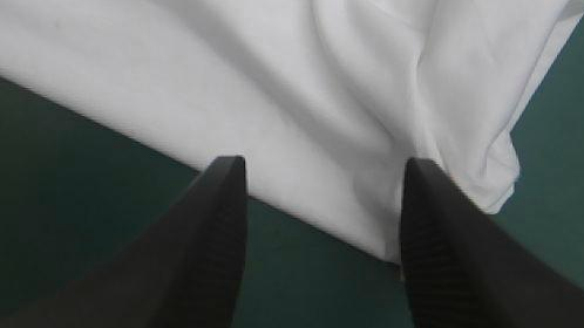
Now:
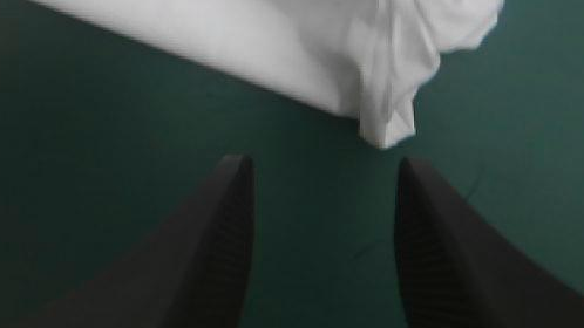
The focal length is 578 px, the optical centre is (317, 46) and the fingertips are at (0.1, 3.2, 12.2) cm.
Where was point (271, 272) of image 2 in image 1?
out of view
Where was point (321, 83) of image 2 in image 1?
[371, 231]
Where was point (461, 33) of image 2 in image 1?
[484, 202]
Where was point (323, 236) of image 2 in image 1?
out of view
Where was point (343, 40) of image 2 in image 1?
[390, 197]
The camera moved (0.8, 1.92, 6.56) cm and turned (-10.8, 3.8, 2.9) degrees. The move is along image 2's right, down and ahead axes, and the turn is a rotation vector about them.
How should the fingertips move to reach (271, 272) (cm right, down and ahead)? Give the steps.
Same point in image 1: out of view, so can't triangulate
Depth by eye ≈ 24.1 cm
Right of the camera = (x − centre x) × depth / focal length = (271 − 317) × 24.1 / 578 = -1.9 cm
Down from the camera = (y − centre y) × depth / focal length = (272 − 46) × 24.1 / 578 = 9.4 cm
Offset = (right, down, depth) − fingertips = (-1.9, 9.4, 24.1) − (0.1, 3.2, 12.2) = (-2.0, 6.2, 11.9) cm
Between the fingers? no
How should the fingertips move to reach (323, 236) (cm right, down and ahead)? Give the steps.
Same point in image 1: out of view, so can't triangulate
Depth by eye ≈ 24.0 cm
Right of the camera = (x − centre x) × depth / focal length = (323 − 317) × 24.0 / 578 = 0.2 cm
Down from the camera = (y − centre y) × depth / focal length = (236 − 46) × 24.0 / 578 = 7.9 cm
Offset = (right, down, depth) − fingertips = (0.2, 7.9, 24.0) − (0.1, 3.2, 12.2) = (0.1, 4.7, 11.8) cm
Between the fingers? no
